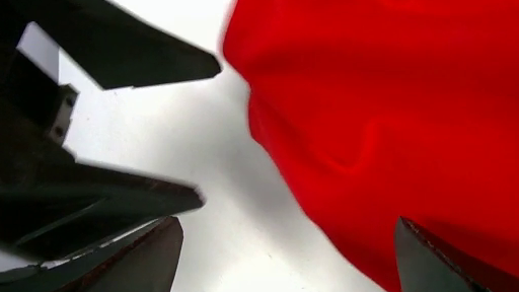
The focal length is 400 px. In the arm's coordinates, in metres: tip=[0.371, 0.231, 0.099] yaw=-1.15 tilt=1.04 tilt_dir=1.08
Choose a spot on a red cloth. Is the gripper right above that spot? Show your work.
Red cloth: at (436, 74)
Spot straight below the gripper: (376, 206)
Gap right in the image ≈ 0.024 m
Gap up in the image ≈ 0.059 m
Image right, in the arm's axes = (cos(yaw), sin(yaw)) = (cos(-1.15), sin(-1.15)) = (0.408, -0.913)
Image up, in the arm's axes = (-sin(yaw), cos(yaw)) = (0.913, 0.408)
Move = gap right × image right + gap up × image up = 0.024 × (0.408, -0.913) + 0.059 × (0.913, 0.408) = (0.064, 0.002) m
Target = tip + move = (0.371, 0.231) + (0.064, 0.002) = (0.435, 0.233) m
Distance to move = √(0.064² + 0.002²) = 0.064 m
Lined up (within 0.02 m)? 0.064 ≥ 0.02, so no
